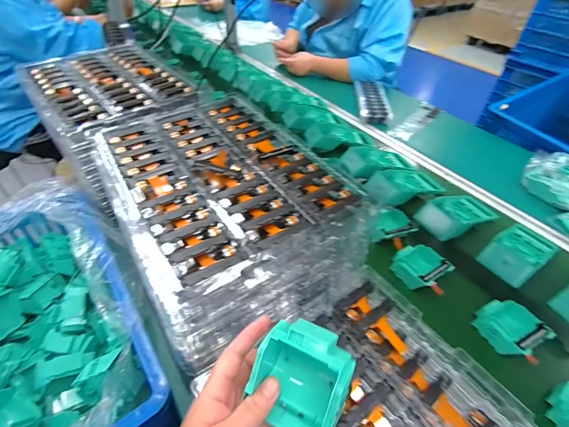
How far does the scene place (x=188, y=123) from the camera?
536 millimetres

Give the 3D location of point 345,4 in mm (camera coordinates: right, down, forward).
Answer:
(244, -831, 1251)

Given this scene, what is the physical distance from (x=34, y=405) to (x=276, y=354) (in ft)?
1.434

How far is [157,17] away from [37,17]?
67.2 centimetres

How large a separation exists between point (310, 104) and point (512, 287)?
0.750 meters

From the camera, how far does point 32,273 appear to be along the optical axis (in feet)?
1.972

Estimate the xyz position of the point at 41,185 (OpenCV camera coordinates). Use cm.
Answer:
(-47.2, -5.4, 61.1)

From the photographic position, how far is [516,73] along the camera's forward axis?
1575 millimetres

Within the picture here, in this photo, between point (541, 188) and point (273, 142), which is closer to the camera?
point (273, 142)

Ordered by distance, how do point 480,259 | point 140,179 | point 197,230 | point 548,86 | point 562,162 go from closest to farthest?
point 197,230 < point 140,179 < point 480,259 < point 562,162 < point 548,86

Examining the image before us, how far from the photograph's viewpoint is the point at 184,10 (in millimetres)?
1800

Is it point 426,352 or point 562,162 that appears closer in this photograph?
point 426,352

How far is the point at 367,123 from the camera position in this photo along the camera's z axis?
1.010 metres

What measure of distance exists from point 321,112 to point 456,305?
2.278 feet

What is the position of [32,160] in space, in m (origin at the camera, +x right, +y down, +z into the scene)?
(-1.464, -0.309, 1.828)

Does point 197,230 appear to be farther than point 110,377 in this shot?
No

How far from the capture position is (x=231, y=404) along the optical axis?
25.7cm

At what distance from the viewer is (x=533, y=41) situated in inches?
57.21

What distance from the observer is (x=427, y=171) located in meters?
0.880

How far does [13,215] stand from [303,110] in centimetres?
74.8

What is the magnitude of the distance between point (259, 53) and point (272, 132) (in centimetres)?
117.6

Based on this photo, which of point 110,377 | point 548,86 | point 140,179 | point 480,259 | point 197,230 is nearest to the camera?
point 197,230

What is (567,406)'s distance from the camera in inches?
16.17
